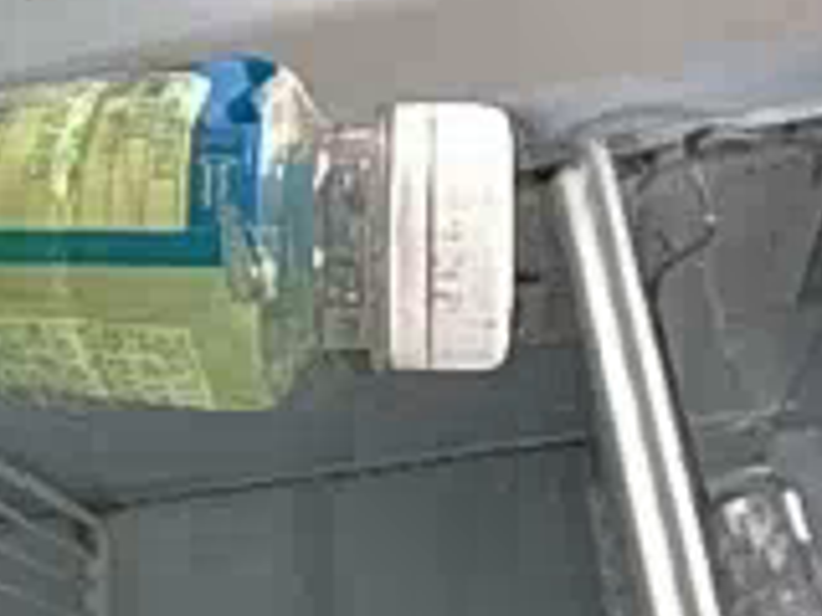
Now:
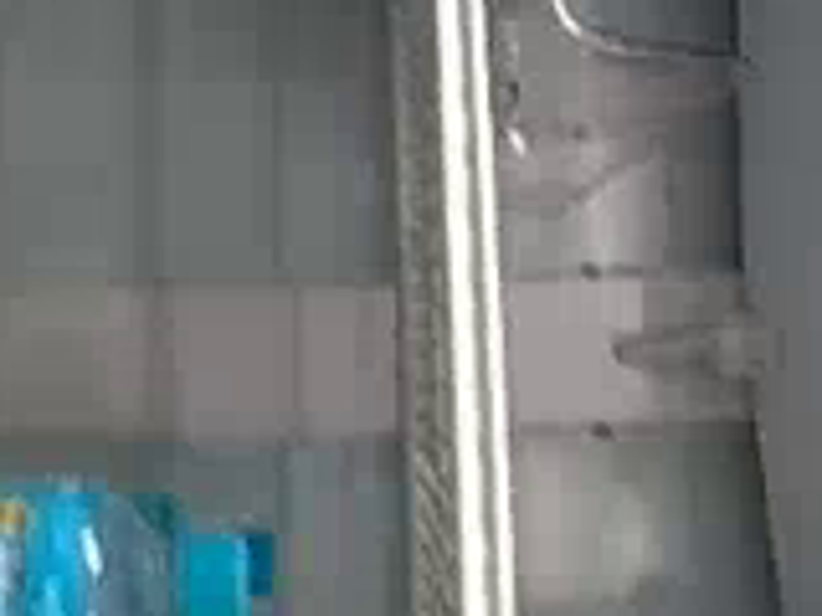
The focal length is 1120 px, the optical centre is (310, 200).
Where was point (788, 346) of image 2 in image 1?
out of view
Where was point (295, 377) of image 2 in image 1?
out of view
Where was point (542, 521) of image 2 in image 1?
out of view
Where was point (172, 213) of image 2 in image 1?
out of view
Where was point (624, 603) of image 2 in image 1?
out of view
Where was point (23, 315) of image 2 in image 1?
out of view
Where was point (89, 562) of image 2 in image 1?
out of view
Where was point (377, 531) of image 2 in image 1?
out of view
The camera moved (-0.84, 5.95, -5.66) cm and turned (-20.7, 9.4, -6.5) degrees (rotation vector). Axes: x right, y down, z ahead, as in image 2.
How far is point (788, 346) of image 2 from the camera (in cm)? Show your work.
In image 1: out of view, so can't triangulate
Depth ≈ 57.9 cm
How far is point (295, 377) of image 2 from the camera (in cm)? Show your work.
In image 1: out of view, so can't triangulate
Depth ≈ 64.3 cm
